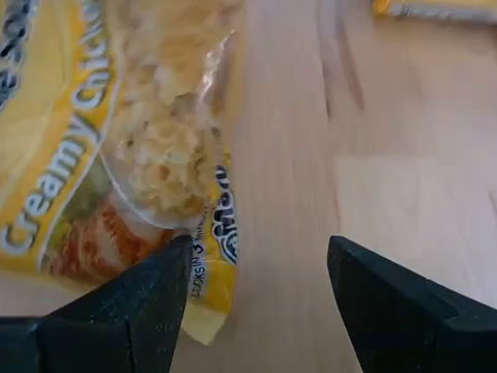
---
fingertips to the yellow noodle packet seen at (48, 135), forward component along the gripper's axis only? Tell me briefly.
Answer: 0.5cm or so.
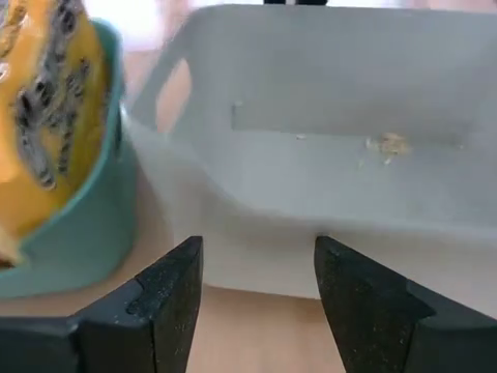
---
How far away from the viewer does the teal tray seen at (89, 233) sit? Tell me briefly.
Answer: About 14.1cm from the camera.
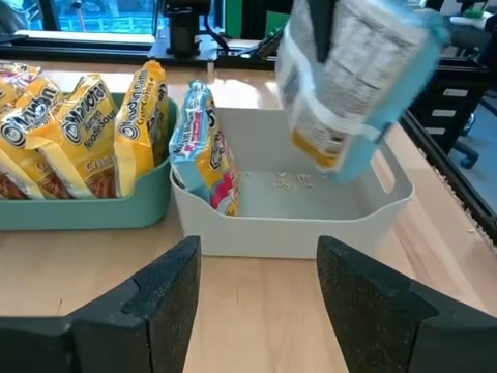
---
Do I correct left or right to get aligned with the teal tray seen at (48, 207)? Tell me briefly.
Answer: Looks like left.
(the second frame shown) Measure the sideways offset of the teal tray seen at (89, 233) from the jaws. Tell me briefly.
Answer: Best guess: 6.8cm to the left.
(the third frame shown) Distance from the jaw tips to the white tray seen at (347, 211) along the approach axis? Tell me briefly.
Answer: 23.5cm ahead.
